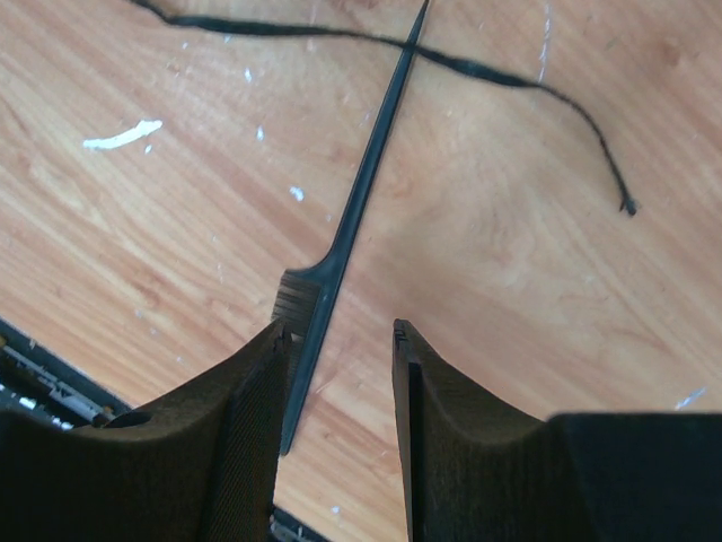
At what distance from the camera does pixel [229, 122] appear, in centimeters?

approximately 18.4 cm

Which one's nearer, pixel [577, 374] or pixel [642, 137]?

pixel [642, 137]

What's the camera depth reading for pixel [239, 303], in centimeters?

approximately 21.1 cm

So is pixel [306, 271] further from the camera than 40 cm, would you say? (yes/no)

no

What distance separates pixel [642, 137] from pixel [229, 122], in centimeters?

approximately 15.3 cm

